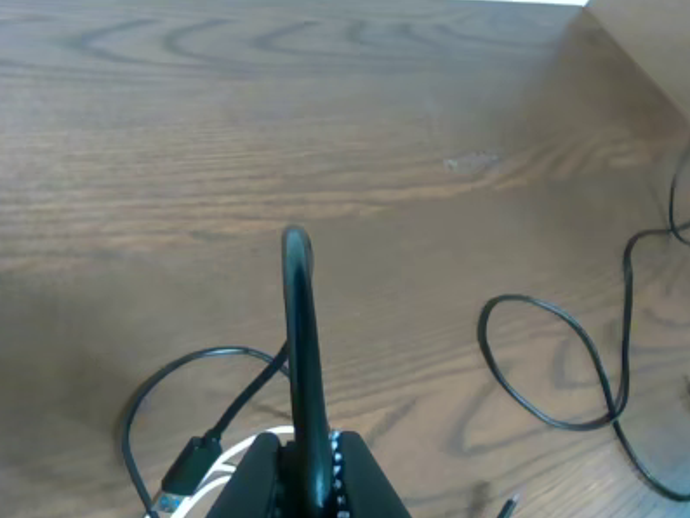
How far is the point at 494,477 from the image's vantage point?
44.6cm

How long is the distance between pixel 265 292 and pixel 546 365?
0.885ft

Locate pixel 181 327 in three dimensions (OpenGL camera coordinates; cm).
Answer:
(-12.2, -5.1, -41.3)

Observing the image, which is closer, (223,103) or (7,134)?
(7,134)

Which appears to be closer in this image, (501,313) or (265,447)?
(265,447)

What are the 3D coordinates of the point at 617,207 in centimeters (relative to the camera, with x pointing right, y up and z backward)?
(33.5, 6.3, -71.8)

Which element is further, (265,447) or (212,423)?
(212,423)

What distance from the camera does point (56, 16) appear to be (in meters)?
0.539

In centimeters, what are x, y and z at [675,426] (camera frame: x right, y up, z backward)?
(31.1, -15.9, -54.9)

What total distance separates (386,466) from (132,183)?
0.306m

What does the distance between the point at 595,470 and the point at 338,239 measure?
29.5 cm

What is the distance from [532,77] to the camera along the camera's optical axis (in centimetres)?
82.0

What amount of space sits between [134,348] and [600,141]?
674mm

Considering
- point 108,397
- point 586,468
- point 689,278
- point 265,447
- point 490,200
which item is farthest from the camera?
point 689,278

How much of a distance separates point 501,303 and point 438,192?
13.6 cm

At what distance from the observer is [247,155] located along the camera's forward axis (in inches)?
21.01

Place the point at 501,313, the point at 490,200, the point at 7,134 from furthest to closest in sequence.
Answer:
the point at 490,200 > the point at 501,313 > the point at 7,134

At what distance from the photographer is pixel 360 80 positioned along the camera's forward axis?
2.182 ft

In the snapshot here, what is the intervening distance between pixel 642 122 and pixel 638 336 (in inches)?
16.31

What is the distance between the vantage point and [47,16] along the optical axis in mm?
534

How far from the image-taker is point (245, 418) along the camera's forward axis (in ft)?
1.296

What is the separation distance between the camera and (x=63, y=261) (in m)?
0.405

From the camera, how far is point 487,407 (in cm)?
47.9
